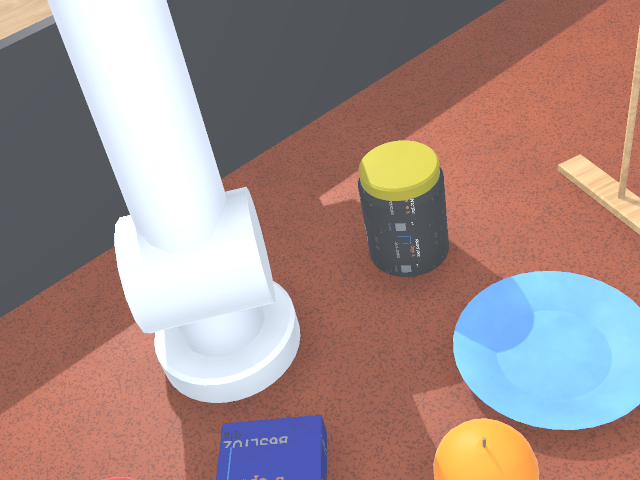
<question>How do the spot at pixel (457, 175) and the spot at pixel (533, 417) compare, which is closer to the camera?
[A] the spot at pixel (533, 417)
[B] the spot at pixel (457, 175)</question>
<answer>A</answer>
<question>The jar at (404, 208) is how far from the camera?
[A] 121 cm
[B] 68 cm</question>
<answer>B</answer>
<question>Tell me how far it is between the jar at (404, 208) and the plate at (552, 350).
[A] 31 cm
[B] 18 cm</question>
<answer>B</answer>
